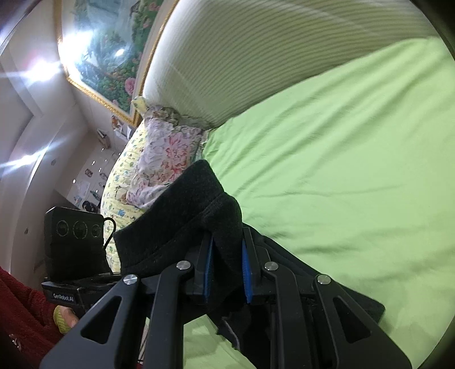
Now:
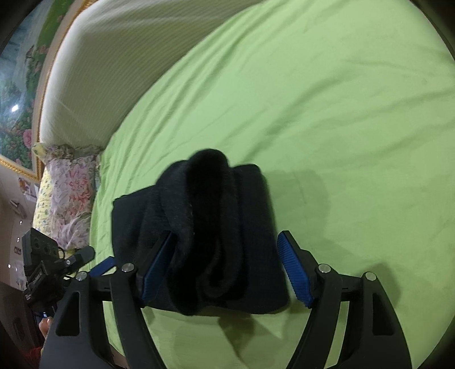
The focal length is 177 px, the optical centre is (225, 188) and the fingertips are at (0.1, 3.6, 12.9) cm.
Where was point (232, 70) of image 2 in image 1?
[401, 128]
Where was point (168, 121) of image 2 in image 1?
[307, 146]
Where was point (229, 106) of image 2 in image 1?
[390, 185]
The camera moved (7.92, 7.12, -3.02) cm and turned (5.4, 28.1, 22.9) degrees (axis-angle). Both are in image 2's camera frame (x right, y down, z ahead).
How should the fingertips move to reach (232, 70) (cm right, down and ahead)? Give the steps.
Match in image 1: (401, 128)
Lens distortion: too large to triangulate
Depth: about 24.7 cm
Right of the camera: about 1.2 cm
Down from the camera: about -19.7 cm
From the fingertips = (right, down, depth) - fingertips = (1.2, -19.7, 24.7) - (0.1, 3.6, 12.9) = (1.1, -23.3, 11.8) cm
Would closing now pinch that exact spot? no
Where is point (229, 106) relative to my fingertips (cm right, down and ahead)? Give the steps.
Match in image 1: (390, 185)
Lens distortion: too large to triangulate
Depth: about 23.1 cm
Right of the camera: about 0.6 cm
Down from the camera: about -11.5 cm
From the fingertips = (right, down, depth) - fingertips = (0.6, -11.5, 23.1) - (0.1, 3.6, 12.9) = (0.5, -15.1, 10.2) cm
Would closing now pinch that exact spot? no
